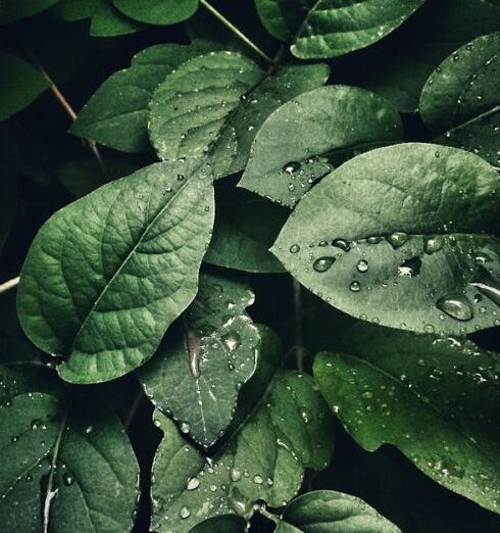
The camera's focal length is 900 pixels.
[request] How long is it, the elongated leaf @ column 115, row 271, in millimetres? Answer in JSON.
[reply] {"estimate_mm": 52}
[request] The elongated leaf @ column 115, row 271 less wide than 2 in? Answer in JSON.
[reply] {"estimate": true}
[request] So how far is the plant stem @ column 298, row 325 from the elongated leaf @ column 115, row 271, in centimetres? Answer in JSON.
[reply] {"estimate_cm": 5.4}
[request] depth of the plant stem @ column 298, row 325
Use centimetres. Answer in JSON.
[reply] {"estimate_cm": 23.4}
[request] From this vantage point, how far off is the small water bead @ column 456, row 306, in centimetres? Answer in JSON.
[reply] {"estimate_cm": 19.2}
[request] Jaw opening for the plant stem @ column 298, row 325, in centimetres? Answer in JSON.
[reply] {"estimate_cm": 0.2}
